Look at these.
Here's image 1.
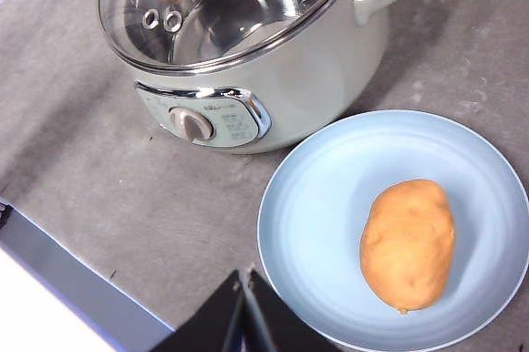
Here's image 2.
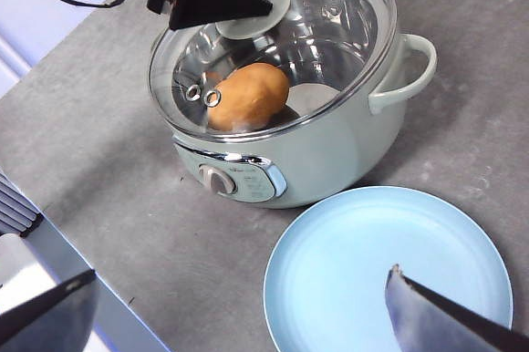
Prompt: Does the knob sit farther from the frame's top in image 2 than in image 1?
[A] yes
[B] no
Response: A

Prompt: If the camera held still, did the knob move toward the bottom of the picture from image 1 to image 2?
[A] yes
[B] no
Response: A

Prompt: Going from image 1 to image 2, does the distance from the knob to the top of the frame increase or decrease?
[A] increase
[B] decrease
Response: A

